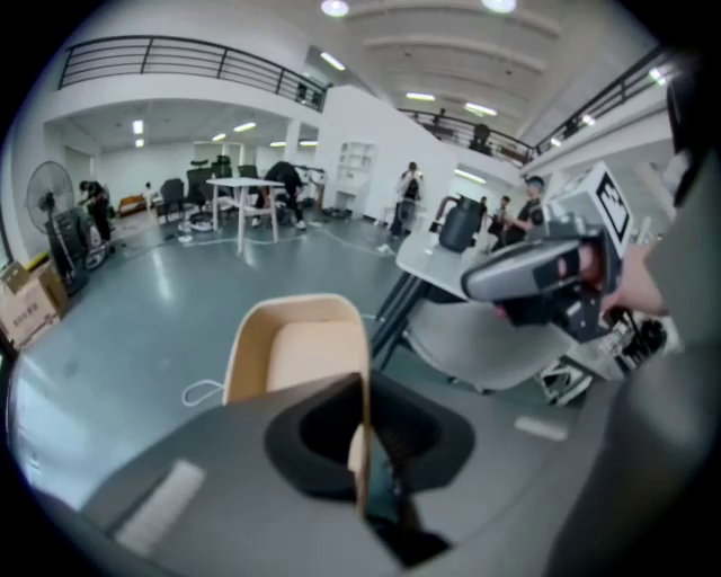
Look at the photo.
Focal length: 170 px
Question: In terms of depth, which comes first from the camera: the spot at (217,241) or the spot at (424,323)?
Answer: the spot at (424,323)

Question: Depth reading at the spot at (340,248)?
Answer: roughly 2.21 meters

Question: For this image, determine the depth of the spot at (352,219).
Answer: roughly 3.85 meters

Question: The spot at (437,202) or the spot at (513,283): which one is nearer the camera?
Answer: the spot at (513,283)

Question: Estimate depth: the spot at (254,182).
Answer: roughly 1.50 meters

